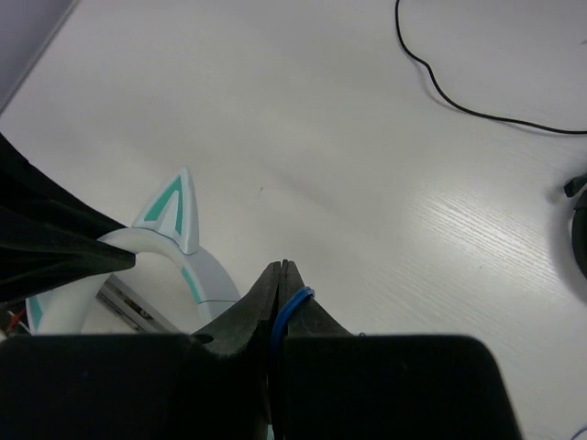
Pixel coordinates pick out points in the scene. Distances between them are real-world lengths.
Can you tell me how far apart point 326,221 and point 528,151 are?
0.727 ft

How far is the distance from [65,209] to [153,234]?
5.4cm

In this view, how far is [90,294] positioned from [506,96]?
43.9 centimetres

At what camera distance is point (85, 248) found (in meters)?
0.208

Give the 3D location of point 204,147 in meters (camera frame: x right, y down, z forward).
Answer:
(-0.115, -0.095, 0.456)

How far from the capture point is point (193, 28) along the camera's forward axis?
0.494 meters

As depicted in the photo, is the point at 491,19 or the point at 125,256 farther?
the point at 491,19

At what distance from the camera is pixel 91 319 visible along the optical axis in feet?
1.470

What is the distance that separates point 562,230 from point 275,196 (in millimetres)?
296

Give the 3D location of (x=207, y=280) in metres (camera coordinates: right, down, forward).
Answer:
(-0.045, 0.030, 0.187)

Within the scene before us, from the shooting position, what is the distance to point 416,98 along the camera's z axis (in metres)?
0.407

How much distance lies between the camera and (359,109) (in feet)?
1.378

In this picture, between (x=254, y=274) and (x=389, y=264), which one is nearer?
(x=389, y=264)

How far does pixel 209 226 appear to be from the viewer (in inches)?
17.13

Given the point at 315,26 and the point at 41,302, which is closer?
the point at 41,302

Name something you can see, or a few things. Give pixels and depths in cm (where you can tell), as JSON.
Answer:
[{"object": "cat-ear point", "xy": [174, 213], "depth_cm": 20.3}, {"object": "thin blue cable", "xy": [292, 307]}]

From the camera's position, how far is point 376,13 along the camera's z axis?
17.23 inches

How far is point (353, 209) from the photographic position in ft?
1.313
